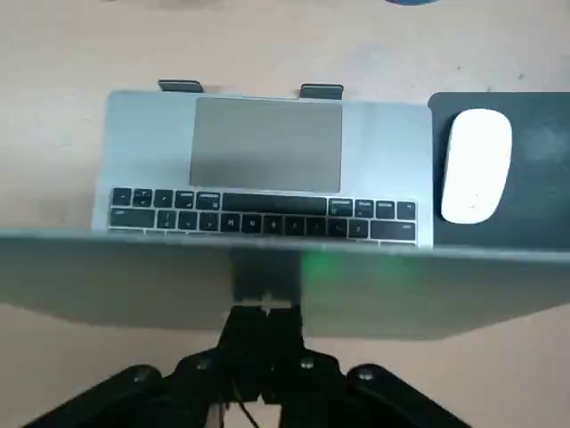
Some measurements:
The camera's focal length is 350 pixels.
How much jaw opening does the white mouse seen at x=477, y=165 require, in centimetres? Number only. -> 6.0
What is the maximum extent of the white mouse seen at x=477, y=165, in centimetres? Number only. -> 11.1
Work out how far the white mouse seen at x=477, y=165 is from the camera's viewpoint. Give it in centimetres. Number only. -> 32.7
